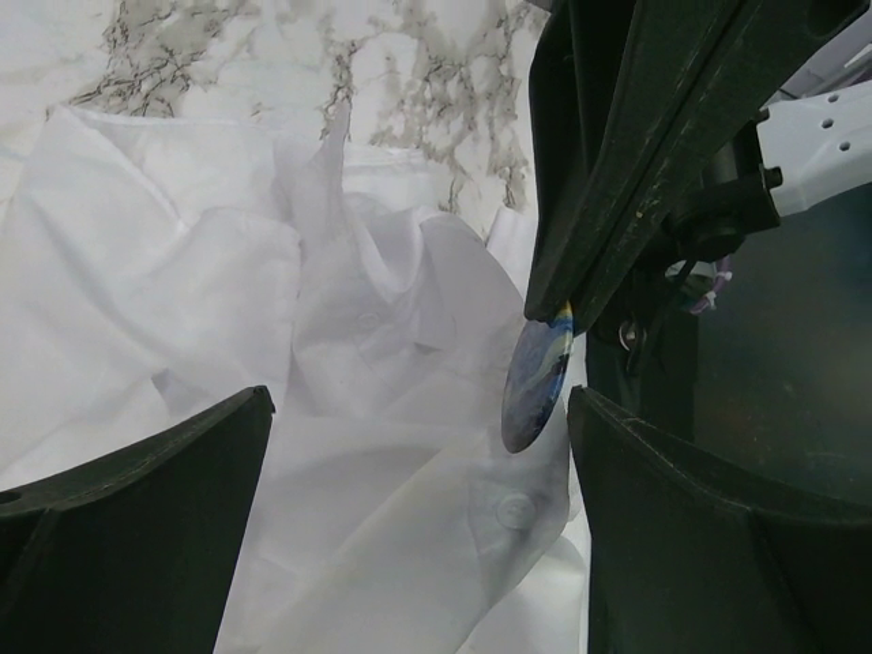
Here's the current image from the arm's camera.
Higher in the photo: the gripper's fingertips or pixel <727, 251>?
pixel <727, 251>
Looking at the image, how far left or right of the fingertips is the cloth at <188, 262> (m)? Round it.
0.14 left
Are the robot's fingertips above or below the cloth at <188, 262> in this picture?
below
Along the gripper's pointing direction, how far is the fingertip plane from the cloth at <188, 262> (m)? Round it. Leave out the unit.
0.15
